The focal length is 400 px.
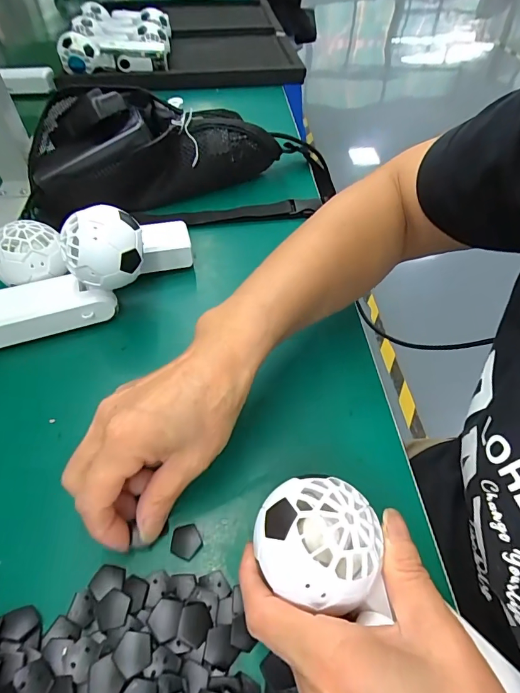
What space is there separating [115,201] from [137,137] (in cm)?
7.2

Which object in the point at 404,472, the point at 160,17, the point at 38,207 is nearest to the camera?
the point at 404,472

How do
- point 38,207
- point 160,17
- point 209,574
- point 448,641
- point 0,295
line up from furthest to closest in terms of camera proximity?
point 160,17 > point 38,207 > point 0,295 > point 209,574 > point 448,641

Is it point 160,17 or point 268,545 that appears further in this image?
point 160,17

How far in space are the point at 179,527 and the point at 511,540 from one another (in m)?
0.18

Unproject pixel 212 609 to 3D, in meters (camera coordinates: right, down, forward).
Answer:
(-0.026, 0.144, 0.217)

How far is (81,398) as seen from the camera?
0.30 metres

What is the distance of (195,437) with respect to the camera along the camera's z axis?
0.716 feet

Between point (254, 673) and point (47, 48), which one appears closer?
point (254, 673)

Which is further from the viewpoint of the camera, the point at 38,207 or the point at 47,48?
the point at 47,48

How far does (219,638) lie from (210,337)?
0.534ft

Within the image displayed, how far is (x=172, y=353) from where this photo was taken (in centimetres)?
33.7

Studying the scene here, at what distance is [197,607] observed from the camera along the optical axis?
0.708ft

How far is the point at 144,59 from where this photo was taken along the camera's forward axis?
675 mm

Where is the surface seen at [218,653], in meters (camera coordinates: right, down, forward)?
(-0.021, 0.158, 0.206)

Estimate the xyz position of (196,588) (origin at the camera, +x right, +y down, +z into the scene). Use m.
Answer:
(-0.036, 0.136, 0.223)

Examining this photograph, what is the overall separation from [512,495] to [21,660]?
24.8 cm

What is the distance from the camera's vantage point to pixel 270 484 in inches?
10.45

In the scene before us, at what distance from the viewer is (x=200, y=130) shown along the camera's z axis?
17.16 inches

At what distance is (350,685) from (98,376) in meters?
0.26

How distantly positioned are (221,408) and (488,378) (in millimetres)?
152

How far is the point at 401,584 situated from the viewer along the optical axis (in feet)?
0.58

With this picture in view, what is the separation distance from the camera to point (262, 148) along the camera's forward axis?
45.5 cm
